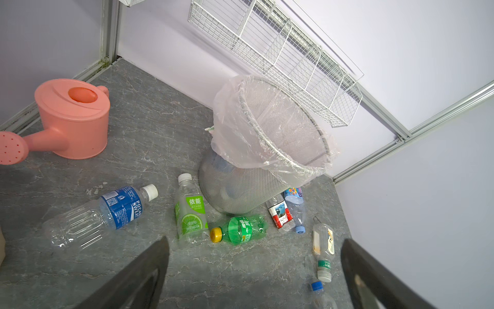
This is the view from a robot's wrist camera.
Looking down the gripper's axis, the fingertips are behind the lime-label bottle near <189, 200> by two hundred forty-five millimetres.
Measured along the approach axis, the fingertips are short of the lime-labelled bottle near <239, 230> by two hundred thirty-six millimetres.
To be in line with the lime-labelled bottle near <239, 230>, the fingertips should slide twenty-four millimetres to the left.
